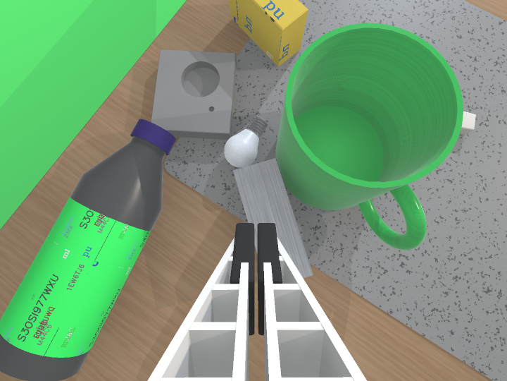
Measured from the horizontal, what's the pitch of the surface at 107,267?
About 51°.
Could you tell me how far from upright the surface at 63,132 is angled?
About 0°.
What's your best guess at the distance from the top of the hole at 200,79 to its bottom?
About 0.4in.
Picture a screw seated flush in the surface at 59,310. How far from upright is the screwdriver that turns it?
About 25°.
